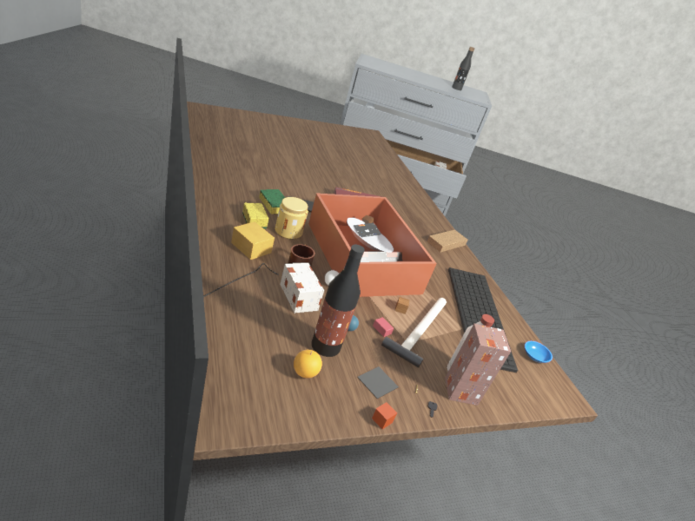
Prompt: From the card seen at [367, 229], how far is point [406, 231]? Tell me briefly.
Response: approx 0.4ft

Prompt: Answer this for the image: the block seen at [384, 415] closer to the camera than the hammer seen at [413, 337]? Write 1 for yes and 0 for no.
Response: 1

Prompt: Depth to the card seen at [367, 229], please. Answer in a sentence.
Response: Its depth is about 5.5ft.

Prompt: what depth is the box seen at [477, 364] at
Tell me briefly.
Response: Close to 3.8ft.

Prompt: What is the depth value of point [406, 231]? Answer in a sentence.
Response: It's about 5.4ft away.

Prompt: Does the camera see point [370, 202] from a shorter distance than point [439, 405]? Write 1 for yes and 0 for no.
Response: 0

